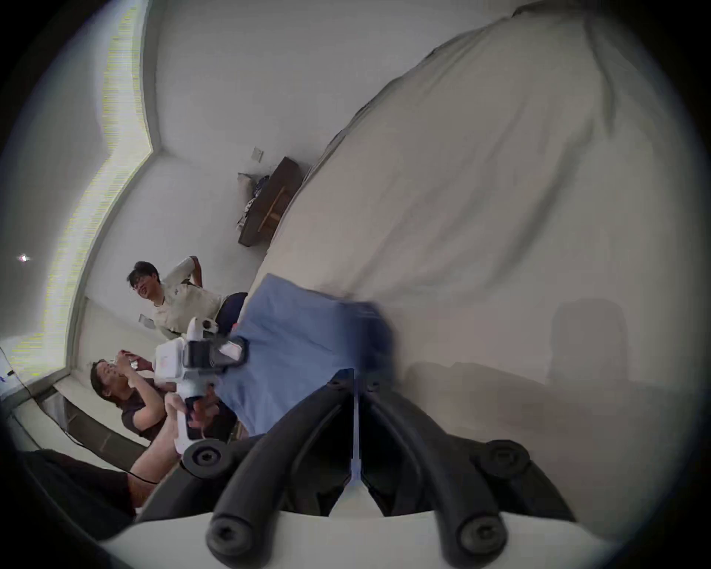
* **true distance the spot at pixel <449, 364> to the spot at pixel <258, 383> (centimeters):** 19.7
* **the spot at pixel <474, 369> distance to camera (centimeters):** 10.3
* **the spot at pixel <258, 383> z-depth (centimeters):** 20.3
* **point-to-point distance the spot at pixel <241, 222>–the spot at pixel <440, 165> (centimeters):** 197.9
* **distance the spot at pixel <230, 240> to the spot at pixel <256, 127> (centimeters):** 127.0
